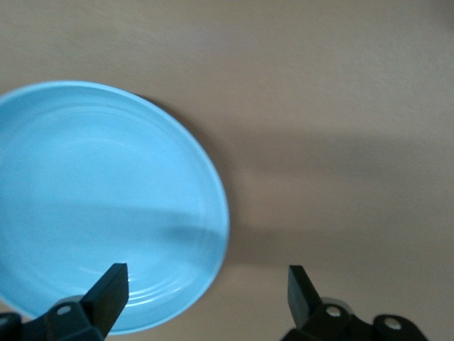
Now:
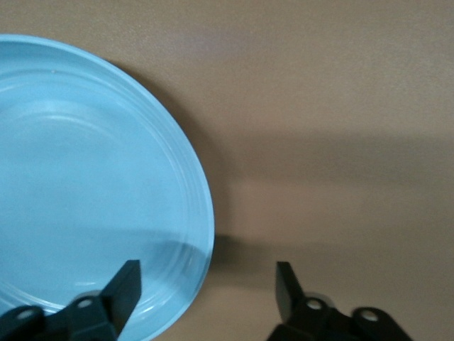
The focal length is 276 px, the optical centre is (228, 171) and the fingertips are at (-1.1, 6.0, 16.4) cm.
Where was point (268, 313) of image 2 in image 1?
[280, 291]
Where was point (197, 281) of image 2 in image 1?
[217, 261]
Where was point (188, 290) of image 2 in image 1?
[209, 270]
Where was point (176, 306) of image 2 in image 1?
[200, 283]
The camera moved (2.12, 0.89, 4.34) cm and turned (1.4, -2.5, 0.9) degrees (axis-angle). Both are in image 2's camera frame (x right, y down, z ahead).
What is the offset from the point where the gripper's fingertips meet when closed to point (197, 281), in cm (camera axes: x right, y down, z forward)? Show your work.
Match in image 1: (217, 261)
Lens distortion: small
Corrected for the turn = (217, 261) rotated by (-1.4, 2.5, -0.9) degrees = (230, 269)
Shift in x = 230 - 197 = 33 px
Pixels from centre = 230 - 228 = 2 px
Depth = (focal length × move right - pixels from centre × move ahead) / shift = (276 × 2.12 - 2 × 4.34) / 33 = (585.12 - 8.68) / 33 = 576.44 / 33 = 17.5 cm
Right of the camera = (x - centre x) × depth / focal length = (197 - 228) × 17.5 / 276 = -2.0 cm
Down from the camera = (y - centre y) × depth / focal length = (281 - 171) × 17.5 / 276 = 7.0 cm
Offset = (right, down, depth) - fingertips = (-2.0, 7.0, 17.5) - (-1.1, 6.0, 16.4) = (-0.9, 1.0, 1.1) cm
Between the fingers? maybe
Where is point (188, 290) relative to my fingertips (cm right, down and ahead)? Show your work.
Match in image 1: (209, 270)
Lens distortion: small
Corrected for the turn = (209, 270) rotated by (-1.4, 2.5, -0.9) degrees = (223, 278)
Shift in x = 223 - 188 = 35 px
Pixels from centre = 223 - 228 = -5 px
Depth = (focal length × move right - pixels from centre × move ahead) / shift = (276 × 2.12 - (-5) × 4.34) / 35 = (585.12 - (-21.7)) / 35 = 606.82 / 35 = 17.3 cm
Right of the camera = (x - centre x) × depth / focal length = (188 - 228) × 17.3 / 276 = -2.5 cm
Down from the camera = (y - centre y) × depth / focal length = (290 - 171) × 17.3 / 276 = 7.5 cm
Offset = (right, down, depth) - fingertips = (-2.5, 7.5, 17.3) - (-1.1, 6.0, 16.4) = (-1.4, 1.5, 0.9) cm
Between the fingers? maybe
